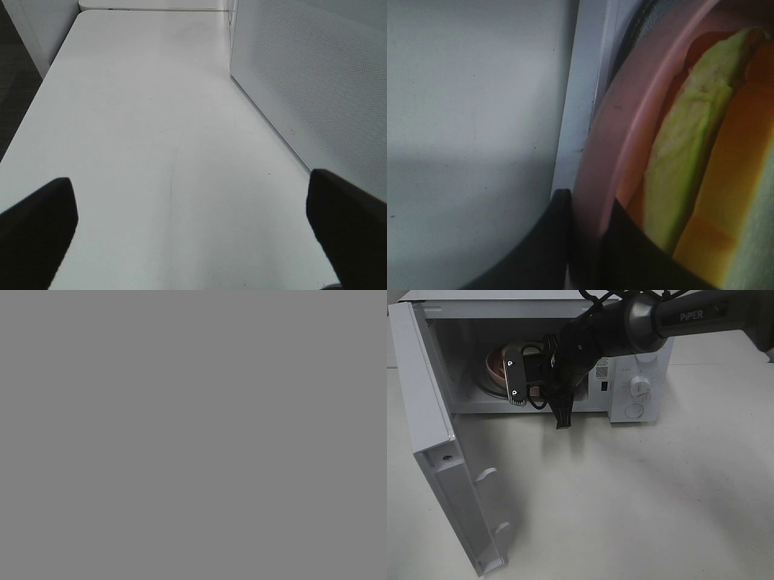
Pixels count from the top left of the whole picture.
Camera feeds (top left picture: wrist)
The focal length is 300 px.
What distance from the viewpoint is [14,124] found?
4.724 ft

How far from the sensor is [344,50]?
29.7cm

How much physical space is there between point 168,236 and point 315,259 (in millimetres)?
176

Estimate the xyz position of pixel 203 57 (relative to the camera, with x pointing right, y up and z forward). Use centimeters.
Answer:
(2.2, 14.9, 59.8)

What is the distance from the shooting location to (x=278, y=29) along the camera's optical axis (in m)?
0.38

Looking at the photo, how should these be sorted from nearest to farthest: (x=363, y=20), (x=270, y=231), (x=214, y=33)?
(x=363, y=20)
(x=270, y=231)
(x=214, y=33)

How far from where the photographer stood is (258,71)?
1.490ft

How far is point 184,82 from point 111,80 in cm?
13.5

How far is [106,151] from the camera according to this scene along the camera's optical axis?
453 mm

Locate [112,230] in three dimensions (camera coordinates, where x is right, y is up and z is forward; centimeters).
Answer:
(-10.0, -12.3, 37.6)

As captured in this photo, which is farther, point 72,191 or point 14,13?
point 14,13

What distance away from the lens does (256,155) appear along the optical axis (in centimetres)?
44.7

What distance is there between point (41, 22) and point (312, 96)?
0.49 meters

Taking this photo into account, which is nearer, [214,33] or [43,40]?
[43,40]

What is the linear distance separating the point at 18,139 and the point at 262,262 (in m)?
0.40

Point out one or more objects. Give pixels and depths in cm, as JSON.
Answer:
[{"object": "bare white table", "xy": [150, 121], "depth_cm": 49.1}, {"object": "white perforated panel", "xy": [315, 84], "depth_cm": 35.0}]

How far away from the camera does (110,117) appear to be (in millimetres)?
498

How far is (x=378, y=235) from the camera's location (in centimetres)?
8.1
